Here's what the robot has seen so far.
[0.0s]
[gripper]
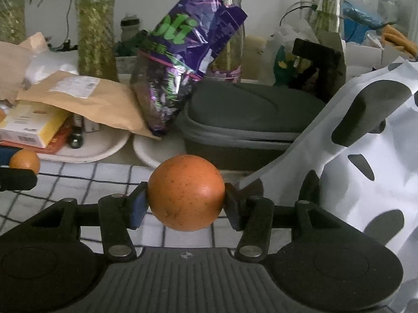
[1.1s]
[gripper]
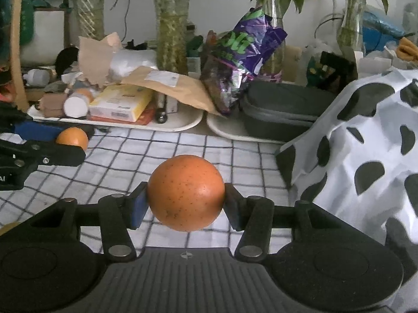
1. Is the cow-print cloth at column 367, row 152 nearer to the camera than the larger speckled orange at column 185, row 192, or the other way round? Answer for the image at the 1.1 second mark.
The larger speckled orange
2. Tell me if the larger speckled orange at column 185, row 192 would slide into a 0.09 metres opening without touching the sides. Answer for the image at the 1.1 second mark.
Yes
